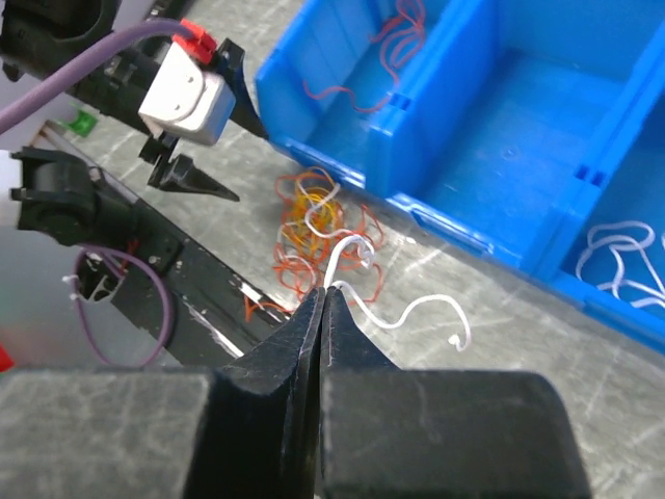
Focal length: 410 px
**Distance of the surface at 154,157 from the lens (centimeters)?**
36.0

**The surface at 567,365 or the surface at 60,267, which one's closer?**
surface at 567,365

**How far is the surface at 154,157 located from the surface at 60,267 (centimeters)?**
32.4

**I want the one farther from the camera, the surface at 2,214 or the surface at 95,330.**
surface at 95,330

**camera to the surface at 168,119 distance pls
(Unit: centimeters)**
25.7

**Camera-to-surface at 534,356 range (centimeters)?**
35.4

